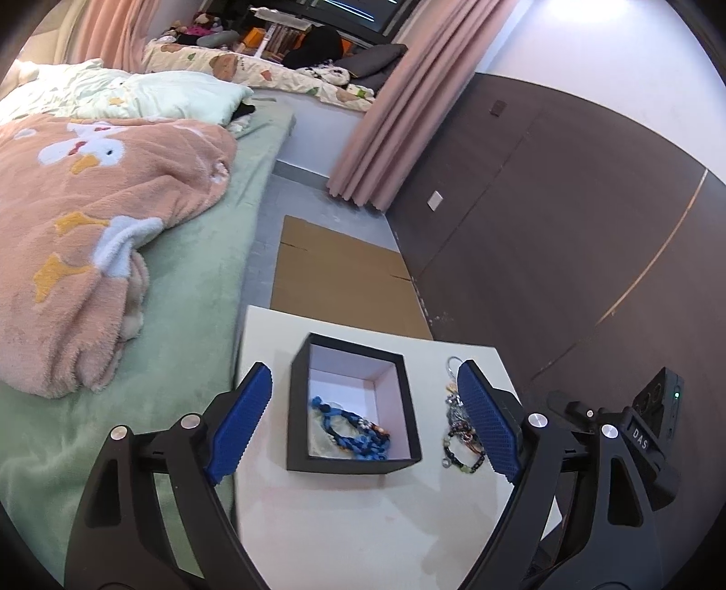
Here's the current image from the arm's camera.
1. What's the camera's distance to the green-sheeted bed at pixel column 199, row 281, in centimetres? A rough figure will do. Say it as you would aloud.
thirty centimetres
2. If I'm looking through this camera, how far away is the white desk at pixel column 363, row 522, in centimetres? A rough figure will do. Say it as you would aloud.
nineteen centimetres
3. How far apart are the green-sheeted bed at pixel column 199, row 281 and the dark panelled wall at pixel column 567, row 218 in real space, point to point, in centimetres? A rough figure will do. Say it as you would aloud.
ninety-nine centimetres
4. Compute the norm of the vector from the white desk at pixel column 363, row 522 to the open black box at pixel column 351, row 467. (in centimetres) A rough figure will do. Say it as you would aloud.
seven centimetres
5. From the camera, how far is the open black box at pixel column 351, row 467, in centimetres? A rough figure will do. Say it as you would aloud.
twenty centimetres
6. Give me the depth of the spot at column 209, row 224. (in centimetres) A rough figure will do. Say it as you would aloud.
thirty-eight centimetres
